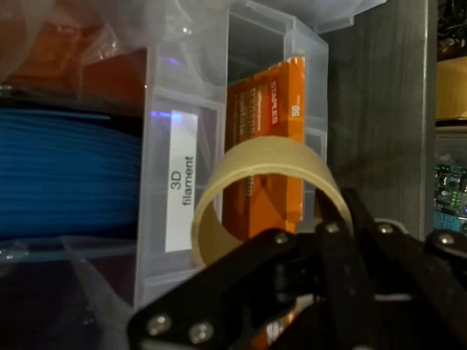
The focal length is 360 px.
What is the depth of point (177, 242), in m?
0.198
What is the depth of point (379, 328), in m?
0.074
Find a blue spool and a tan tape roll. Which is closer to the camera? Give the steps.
Blue spool: pixel (45, 170), depth: about 19.0 cm
Tan tape roll: pixel (274, 154), depth: about 15.2 cm
Compare the depths: 15.2 < 19.0
Closer: tan tape roll
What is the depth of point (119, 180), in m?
0.217
